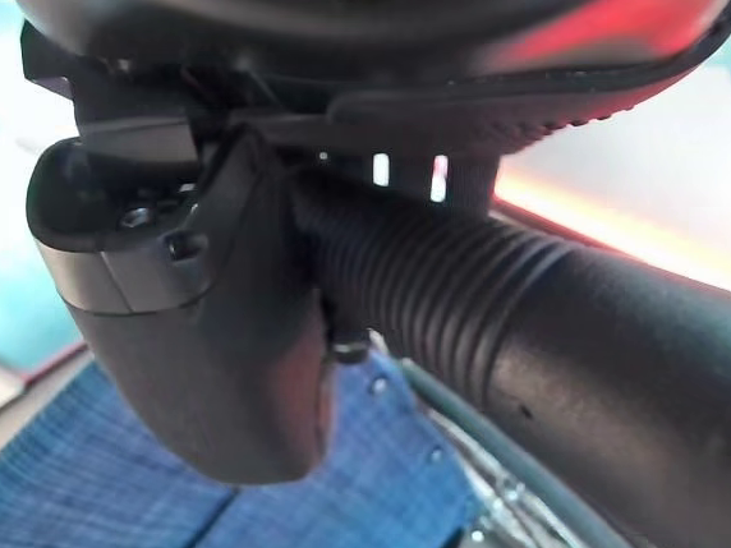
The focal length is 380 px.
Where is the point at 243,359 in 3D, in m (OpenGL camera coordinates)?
(-0.022, -0.015, -0.069)

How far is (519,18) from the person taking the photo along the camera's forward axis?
4.6 centimetres

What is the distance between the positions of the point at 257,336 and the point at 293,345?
0.033 feet

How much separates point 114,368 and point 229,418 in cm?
2.2

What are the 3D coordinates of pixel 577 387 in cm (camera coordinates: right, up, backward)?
(2.8, -1.5, -5.1)

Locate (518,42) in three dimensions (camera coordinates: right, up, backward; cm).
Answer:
(1.9, 2.9, -4.9)

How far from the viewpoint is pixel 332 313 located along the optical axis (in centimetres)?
8.9

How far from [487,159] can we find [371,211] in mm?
38

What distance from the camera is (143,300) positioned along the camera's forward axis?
0.057 m

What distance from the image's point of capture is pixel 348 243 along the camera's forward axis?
7.8 centimetres

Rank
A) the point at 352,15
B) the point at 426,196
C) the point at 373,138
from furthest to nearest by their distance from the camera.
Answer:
the point at 426,196, the point at 373,138, the point at 352,15

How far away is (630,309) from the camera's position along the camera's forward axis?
52mm

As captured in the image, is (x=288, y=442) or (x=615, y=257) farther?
(x=288, y=442)

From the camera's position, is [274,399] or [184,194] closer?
[184,194]

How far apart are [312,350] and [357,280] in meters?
0.021

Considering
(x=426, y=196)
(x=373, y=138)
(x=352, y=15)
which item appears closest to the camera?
(x=352, y=15)

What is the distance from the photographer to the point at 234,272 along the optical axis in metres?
0.062

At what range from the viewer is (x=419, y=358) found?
68mm

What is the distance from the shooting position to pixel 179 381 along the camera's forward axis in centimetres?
6.8

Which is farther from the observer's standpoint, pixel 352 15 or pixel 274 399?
pixel 274 399

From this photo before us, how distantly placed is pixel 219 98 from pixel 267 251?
0.081ft

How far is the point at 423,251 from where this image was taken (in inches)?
2.70
